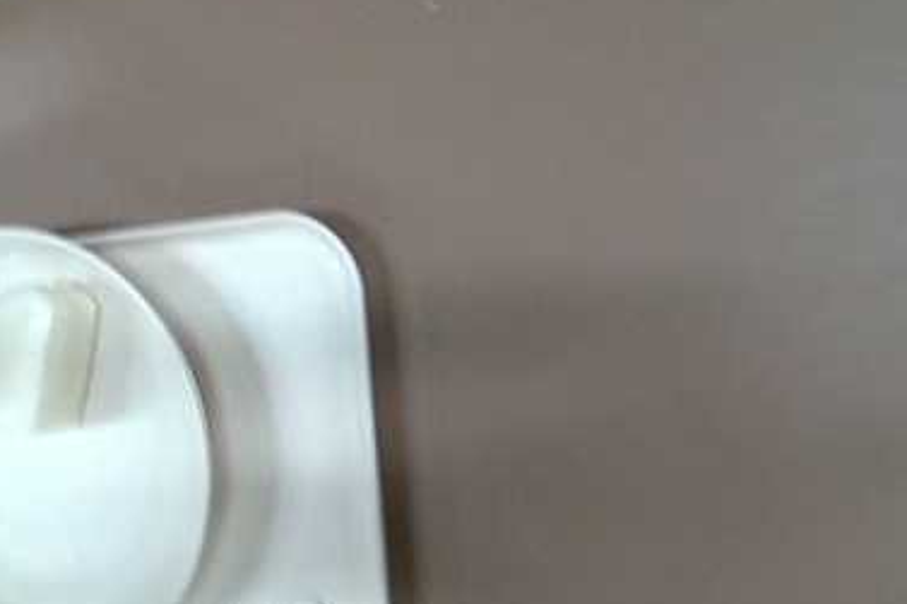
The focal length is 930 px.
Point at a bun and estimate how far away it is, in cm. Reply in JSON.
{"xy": [37, 354], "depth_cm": 37.4}
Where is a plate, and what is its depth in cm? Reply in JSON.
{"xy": [30, 484], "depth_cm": 42.7}
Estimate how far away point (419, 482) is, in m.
0.37
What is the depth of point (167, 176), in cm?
39.9
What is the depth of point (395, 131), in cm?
36.3
